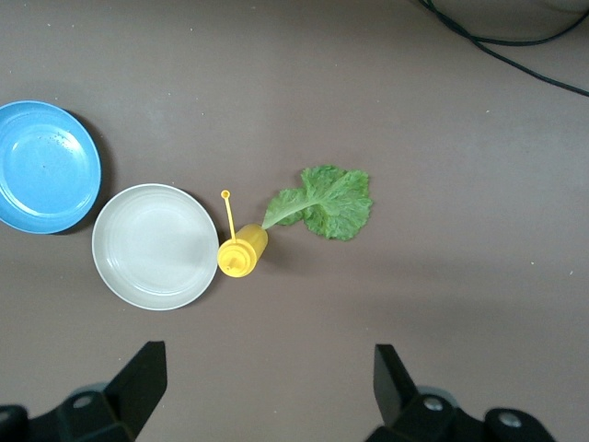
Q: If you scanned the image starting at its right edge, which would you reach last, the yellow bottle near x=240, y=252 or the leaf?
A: the yellow bottle
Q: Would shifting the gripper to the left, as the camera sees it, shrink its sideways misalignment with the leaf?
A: no
